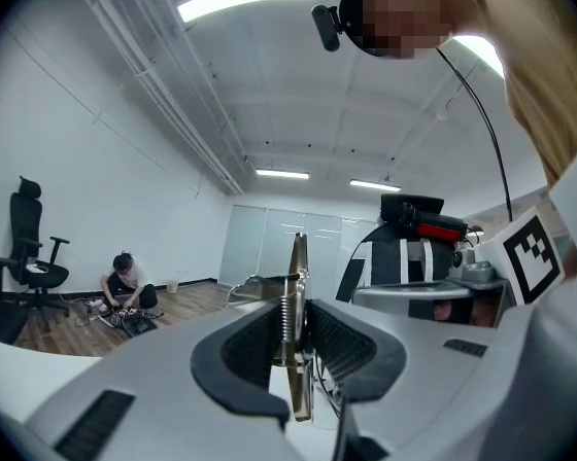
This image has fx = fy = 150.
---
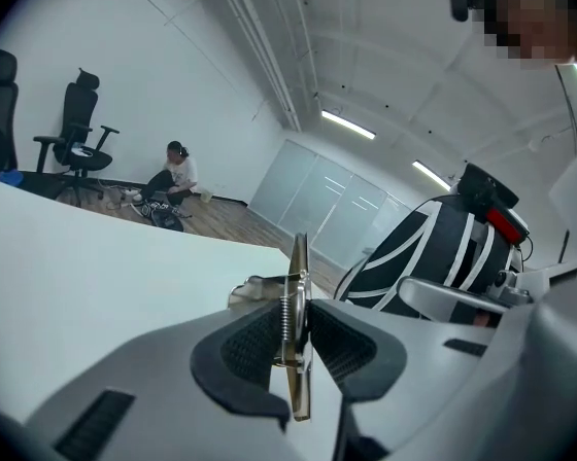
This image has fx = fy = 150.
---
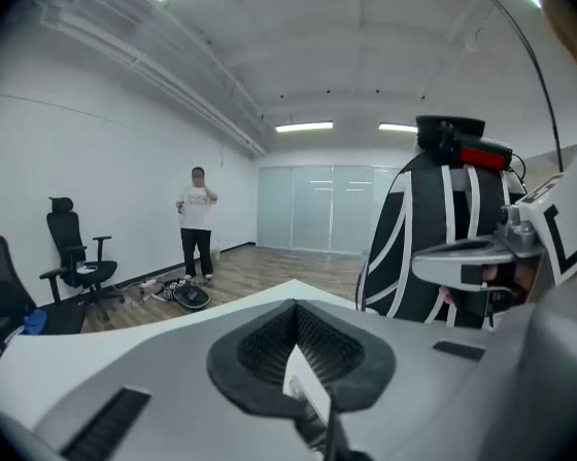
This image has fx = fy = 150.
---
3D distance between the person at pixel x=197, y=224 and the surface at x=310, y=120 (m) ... 4.08
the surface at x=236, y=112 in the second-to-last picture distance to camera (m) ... 2.58
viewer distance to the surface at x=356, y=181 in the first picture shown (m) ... 3.82
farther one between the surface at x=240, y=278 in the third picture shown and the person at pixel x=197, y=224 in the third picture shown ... surface at x=240, y=278 in the third picture shown
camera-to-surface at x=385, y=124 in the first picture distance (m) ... 2.61
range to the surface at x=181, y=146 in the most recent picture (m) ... 2.31
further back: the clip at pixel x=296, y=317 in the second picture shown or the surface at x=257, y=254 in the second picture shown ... surface at x=257, y=254 in the second picture shown
